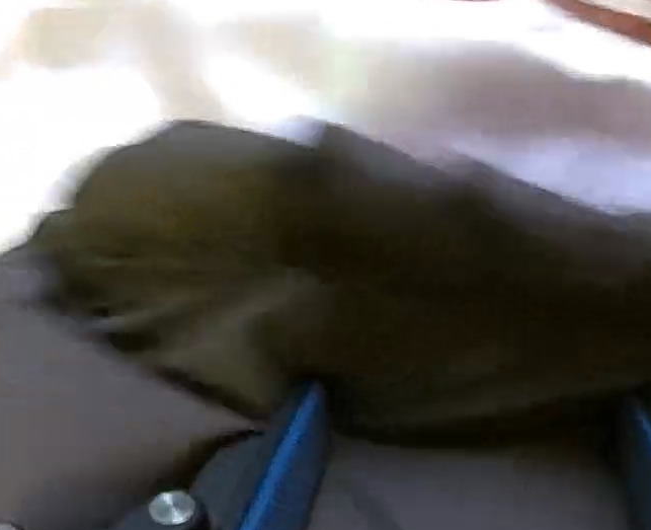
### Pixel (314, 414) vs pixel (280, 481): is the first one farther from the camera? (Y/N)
Y

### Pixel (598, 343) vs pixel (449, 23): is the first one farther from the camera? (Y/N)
N

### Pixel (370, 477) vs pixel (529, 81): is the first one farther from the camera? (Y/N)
N

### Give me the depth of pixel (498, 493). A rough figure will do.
About 11 cm

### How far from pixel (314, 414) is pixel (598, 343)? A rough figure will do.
About 6 cm

